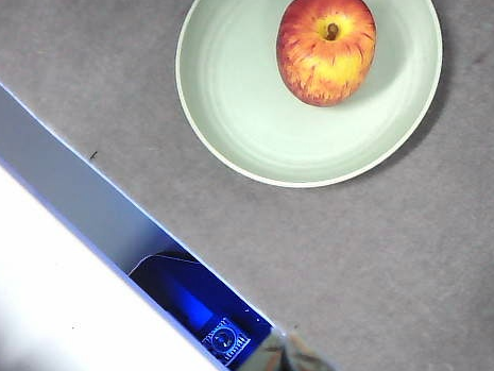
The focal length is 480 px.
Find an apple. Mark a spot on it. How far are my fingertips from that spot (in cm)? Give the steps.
Where the fingertips would meet: pixel (284, 343), depth ≈ 13.4 cm
Apple: pixel (324, 49), depth ≈ 31.1 cm
Forward = object depth − fingertip depth = 31.1 − 13.4 = 17.7 cm
Right of the fingertips ≈ 2.6 cm
Down from the fingertips ≈ -15.7 cm
Distance = √(forward² + right² + down²) = √(17.7² + 2.6² + (-15.7)²) = 23.8 cm
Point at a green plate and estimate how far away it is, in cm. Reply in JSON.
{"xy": [245, 105], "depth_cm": 38.9}
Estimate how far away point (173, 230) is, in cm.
38.5
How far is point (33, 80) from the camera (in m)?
0.42
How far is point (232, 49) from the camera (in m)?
0.40
